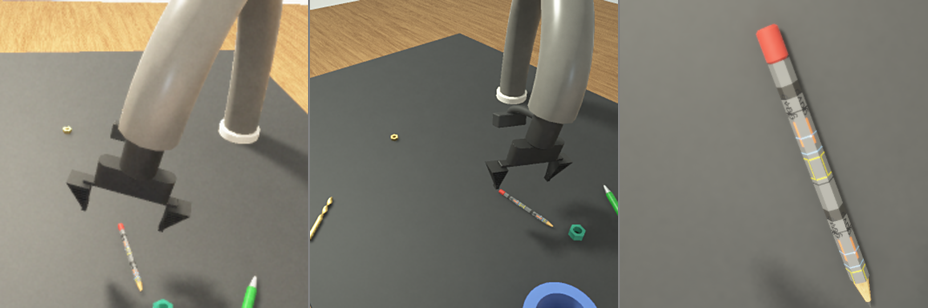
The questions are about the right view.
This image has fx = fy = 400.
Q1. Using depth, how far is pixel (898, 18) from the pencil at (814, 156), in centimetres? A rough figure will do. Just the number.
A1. 6

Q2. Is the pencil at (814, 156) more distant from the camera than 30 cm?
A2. Nope

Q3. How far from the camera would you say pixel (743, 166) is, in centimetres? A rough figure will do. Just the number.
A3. 18

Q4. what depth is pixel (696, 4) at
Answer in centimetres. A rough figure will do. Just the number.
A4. 15

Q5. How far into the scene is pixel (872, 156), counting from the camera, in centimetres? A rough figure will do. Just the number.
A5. 17

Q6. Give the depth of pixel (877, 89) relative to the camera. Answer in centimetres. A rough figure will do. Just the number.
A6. 16

